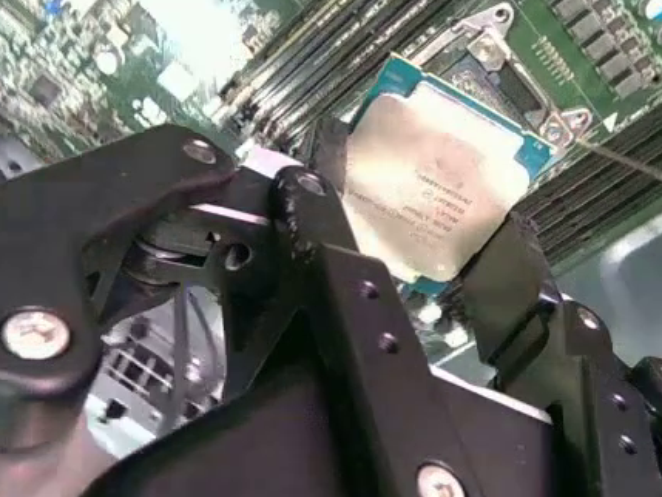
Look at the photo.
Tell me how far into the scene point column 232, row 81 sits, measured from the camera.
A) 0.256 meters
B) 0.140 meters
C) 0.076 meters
A) 0.256 meters
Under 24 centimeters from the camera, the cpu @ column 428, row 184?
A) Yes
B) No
A) Yes
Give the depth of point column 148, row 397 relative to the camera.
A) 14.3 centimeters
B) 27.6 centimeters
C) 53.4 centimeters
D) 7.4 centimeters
B) 27.6 centimeters
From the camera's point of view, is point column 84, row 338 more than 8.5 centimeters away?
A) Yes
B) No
B) No
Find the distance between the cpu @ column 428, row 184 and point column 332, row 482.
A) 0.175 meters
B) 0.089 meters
B) 0.089 meters
